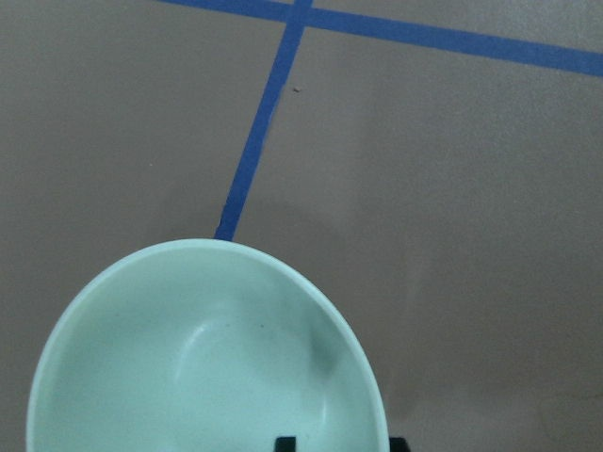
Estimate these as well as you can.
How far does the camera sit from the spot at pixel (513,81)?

about 19.1 centimetres

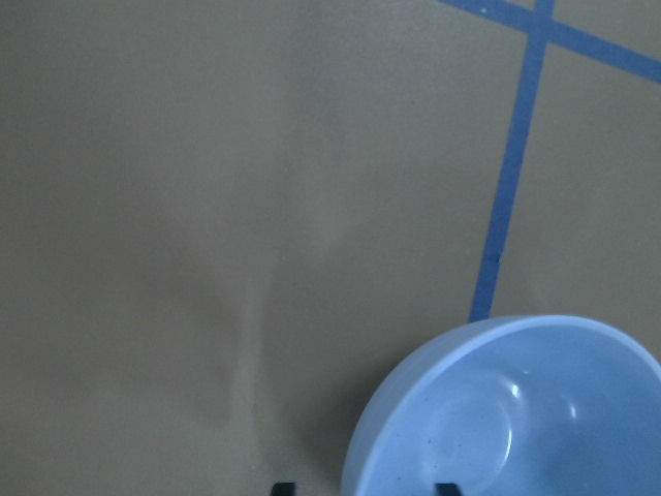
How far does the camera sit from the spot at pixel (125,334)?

about 17.5 centimetres

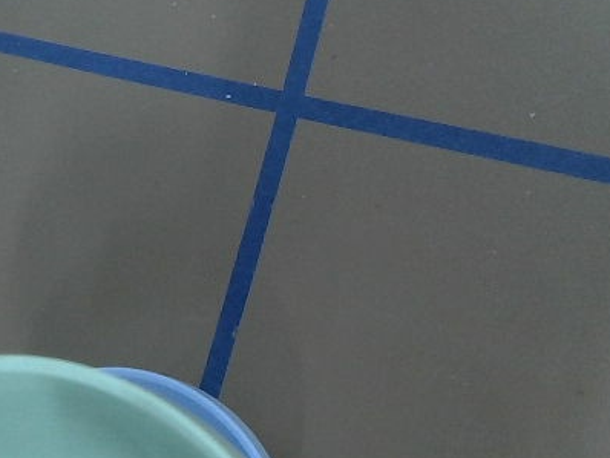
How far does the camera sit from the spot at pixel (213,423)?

about 24.4 centimetres

